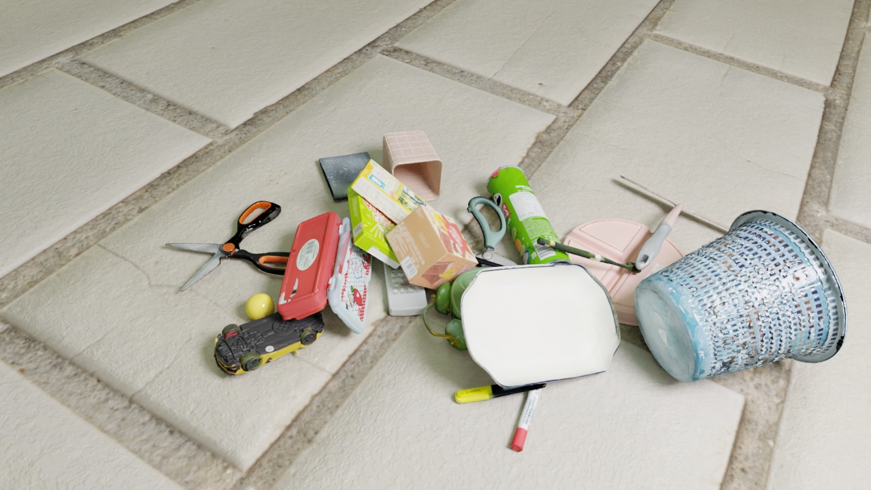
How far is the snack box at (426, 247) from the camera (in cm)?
94.0
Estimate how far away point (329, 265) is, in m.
0.879
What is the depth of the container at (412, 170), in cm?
111.7
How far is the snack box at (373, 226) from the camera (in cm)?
98.8
